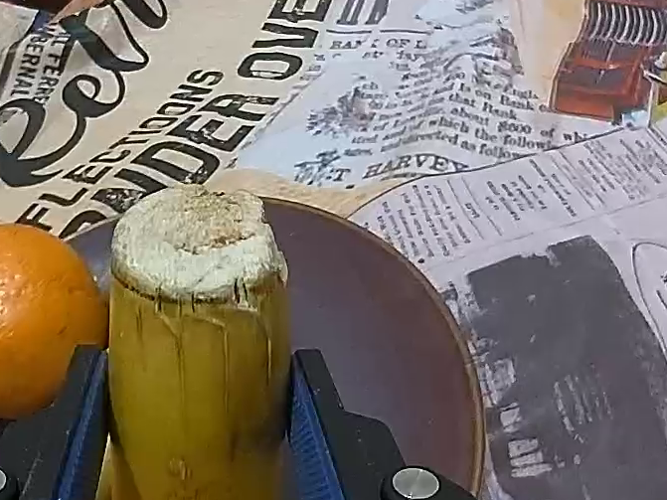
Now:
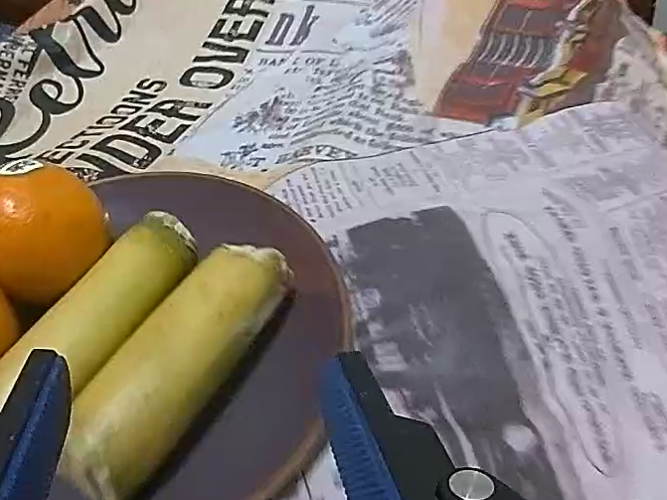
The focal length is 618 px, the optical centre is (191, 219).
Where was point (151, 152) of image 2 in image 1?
[207, 164]
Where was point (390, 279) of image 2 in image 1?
[526, 345]
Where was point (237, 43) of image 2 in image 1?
[303, 23]
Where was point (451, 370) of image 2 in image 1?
[603, 470]
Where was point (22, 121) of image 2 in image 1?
[53, 128]
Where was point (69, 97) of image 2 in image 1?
[108, 96]
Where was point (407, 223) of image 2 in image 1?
[542, 262]
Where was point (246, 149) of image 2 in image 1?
[325, 157]
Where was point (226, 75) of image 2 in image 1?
[293, 62]
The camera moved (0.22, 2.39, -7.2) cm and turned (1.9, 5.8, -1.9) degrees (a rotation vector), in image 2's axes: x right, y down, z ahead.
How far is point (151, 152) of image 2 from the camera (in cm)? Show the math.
Same point in image 1: (207, 164)
Lens distortion: small
With the camera's turn undone = (207, 164) rotated by (-1.9, -5.8, 1.9) degrees = (146, 184)
Parallax in y = 184 - 152 = 32 px
Pixels from centre = 184 - 219 = -35 px
Depth = (focal length * move down - pixels from centre * move ahead) / parallax = (618 * 2.39 - (-35) * (-7.2)) / 32 = (1477.02 - 252) / 32 = 1225.02 / 32 = 38.3 cm
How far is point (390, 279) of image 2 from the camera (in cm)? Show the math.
Same point in image 1: (526, 345)
Lens distortion: too large to triangulate
Estimated depth: about 25.2 cm
